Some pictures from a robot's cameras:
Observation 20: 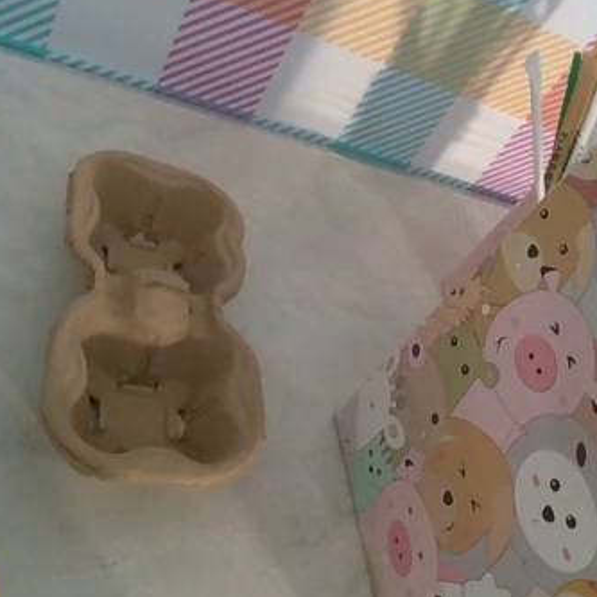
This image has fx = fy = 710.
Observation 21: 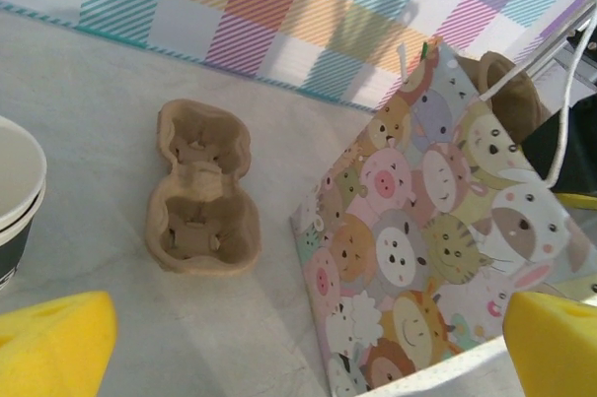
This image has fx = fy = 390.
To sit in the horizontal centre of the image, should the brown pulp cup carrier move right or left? Right.
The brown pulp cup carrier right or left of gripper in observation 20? Left.
